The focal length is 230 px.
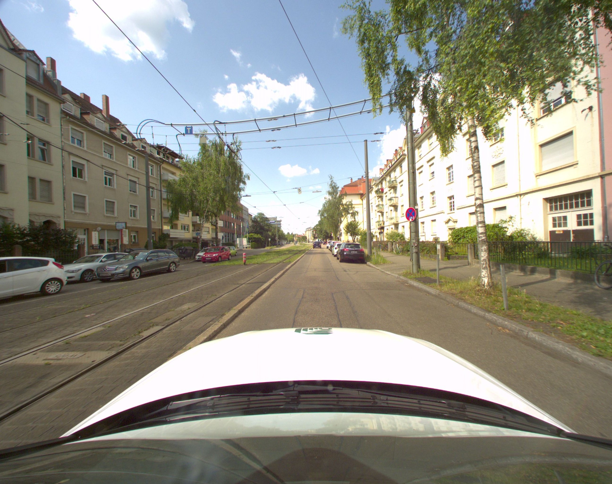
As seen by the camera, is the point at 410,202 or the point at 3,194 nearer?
the point at 3,194

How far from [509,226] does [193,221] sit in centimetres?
4552

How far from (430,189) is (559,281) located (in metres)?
22.7

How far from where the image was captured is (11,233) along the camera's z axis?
43.5ft

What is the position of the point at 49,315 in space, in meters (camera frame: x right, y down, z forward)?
(-6.07, 1.73, 5.33)

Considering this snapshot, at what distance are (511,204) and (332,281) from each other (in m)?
15.2

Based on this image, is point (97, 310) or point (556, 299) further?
point (97, 310)

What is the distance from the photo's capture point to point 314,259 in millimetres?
18314

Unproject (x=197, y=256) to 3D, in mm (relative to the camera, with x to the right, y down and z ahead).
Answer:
(-12074, 1651, 24532)

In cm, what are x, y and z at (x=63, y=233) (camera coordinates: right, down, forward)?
(-1726, -47, 1601)

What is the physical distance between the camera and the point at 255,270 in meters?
12.2

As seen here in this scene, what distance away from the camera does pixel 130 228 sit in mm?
28826

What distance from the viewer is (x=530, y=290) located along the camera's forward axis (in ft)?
19.8

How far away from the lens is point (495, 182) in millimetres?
17256

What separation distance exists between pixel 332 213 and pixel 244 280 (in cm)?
3654

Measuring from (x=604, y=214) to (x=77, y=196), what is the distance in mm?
38784

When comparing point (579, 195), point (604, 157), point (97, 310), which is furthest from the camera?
point (579, 195)

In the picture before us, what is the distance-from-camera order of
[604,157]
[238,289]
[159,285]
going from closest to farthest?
[238,289], [159,285], [604,157]

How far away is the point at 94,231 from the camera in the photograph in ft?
79.0

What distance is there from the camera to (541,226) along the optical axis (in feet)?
44.9

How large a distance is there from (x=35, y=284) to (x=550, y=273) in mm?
17002

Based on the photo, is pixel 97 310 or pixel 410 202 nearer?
pixel 97 310

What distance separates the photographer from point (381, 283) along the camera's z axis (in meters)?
8.52
